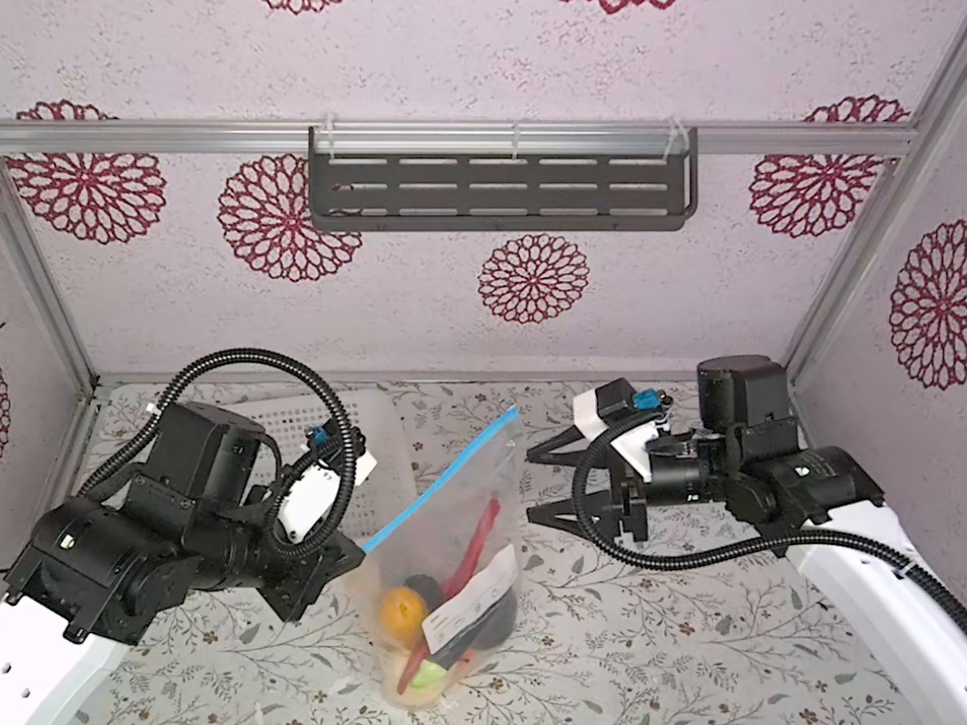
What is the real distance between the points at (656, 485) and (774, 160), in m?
0.625
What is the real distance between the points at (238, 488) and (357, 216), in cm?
65.7
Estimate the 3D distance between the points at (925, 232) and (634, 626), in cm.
64.2
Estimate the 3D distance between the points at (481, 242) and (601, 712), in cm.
66.1
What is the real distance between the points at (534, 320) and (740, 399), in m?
0.653
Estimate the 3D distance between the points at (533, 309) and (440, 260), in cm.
18.2
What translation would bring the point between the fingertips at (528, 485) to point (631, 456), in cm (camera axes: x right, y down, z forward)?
7.1, -2.8, -8.1
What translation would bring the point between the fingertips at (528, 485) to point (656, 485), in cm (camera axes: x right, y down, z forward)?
9.9, -0.3, -6.0
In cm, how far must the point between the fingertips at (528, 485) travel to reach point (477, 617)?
19.2
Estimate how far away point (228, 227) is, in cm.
106.9
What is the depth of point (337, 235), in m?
1.085
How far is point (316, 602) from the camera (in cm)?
56.7
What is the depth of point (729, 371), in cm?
59.3
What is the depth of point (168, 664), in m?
0.924
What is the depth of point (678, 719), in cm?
88.2
